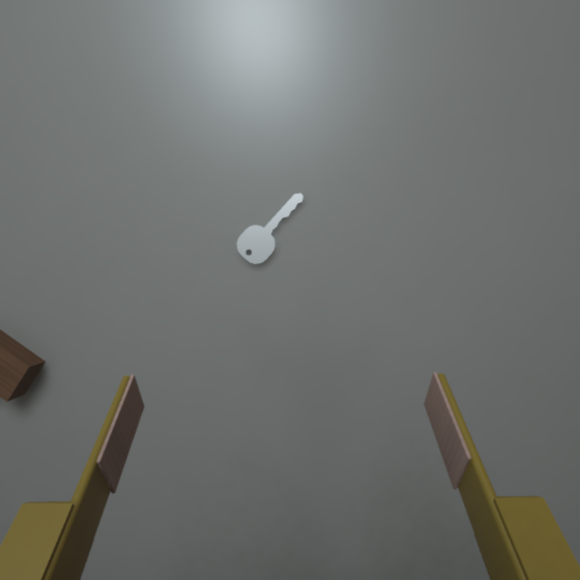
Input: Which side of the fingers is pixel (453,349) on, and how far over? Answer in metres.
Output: For pixel (453,349): 0.11 m to the right.
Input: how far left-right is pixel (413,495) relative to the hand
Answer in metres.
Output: About 0.08 m to the right, I think.
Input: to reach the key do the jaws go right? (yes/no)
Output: No.
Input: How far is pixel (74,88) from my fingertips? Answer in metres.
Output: 0.25 m, roughly.
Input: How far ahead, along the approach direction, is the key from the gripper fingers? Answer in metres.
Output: The key is 0.13 m ahead.
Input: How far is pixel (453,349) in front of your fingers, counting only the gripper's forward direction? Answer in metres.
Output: About 0.08 m along the axis.
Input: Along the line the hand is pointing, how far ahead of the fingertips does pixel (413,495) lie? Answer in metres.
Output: Around 0.03 m forward.
